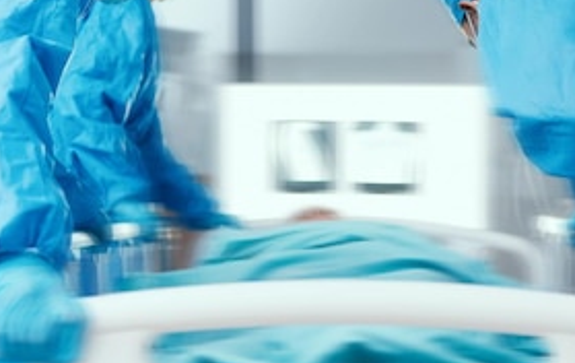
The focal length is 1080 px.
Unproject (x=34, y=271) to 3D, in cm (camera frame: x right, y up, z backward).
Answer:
(-20, -7, -87)

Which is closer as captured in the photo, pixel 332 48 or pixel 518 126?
pixel 518 126

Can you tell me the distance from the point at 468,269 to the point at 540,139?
1.05 ft

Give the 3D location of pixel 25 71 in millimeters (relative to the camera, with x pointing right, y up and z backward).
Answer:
(-245, 103, -1006)

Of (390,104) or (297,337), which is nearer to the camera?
(297,337)

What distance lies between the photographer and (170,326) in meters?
0.78

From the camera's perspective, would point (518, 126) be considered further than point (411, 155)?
No

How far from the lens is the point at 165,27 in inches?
166

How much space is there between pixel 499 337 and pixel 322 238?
46 centimetres

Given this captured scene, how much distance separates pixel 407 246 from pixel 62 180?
53cm

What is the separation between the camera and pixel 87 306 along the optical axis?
800 millimetres

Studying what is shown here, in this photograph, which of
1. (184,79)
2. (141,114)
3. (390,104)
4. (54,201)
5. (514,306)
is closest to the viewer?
(514,306)

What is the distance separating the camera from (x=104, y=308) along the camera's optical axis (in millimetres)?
791

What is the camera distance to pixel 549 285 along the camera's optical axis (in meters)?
2.07

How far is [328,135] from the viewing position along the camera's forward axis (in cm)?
310

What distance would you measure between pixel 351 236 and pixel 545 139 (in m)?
0.46

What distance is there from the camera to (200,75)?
422 centimetres

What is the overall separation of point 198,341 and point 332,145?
1878mm

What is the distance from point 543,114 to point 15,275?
644mm

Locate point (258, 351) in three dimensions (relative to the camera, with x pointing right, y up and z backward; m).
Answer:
(-0.03, -0.17, -1.07)

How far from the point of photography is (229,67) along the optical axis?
13.9ft

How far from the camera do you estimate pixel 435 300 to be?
0.77 metres

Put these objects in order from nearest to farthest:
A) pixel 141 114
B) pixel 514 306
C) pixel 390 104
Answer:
pixel 514 306, pixel 141 114, pixel 390 104
